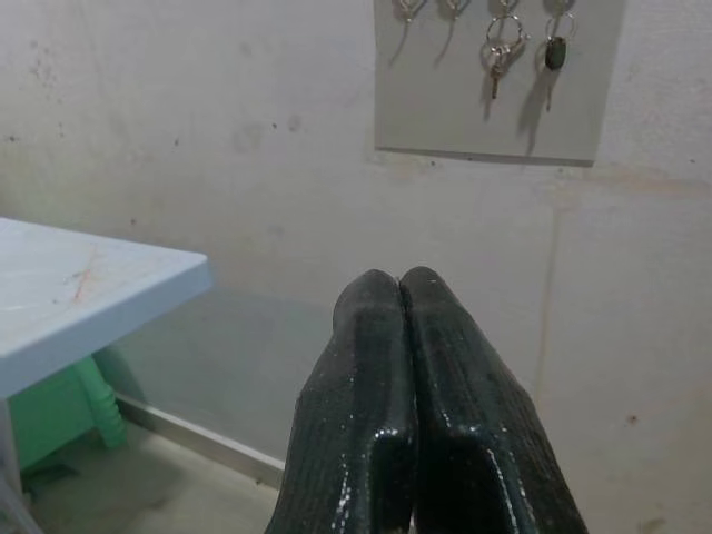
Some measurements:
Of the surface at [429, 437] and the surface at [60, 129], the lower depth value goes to the surface at [429, 437].
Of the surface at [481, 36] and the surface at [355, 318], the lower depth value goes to the surface at [355, 318].
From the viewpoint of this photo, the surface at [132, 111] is 87.8 centimeters away.
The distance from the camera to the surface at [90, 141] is 95.5 centimeters.
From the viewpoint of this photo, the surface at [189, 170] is 86.7 centimeters away.
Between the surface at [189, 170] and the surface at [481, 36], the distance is 58.2 centimeters.
